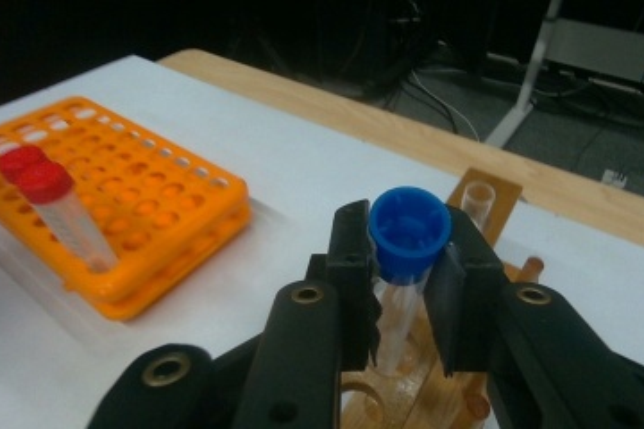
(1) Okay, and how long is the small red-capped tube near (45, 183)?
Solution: Around 7.1 centimetres
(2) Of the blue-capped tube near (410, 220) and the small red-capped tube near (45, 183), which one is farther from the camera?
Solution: The small red-capped tube
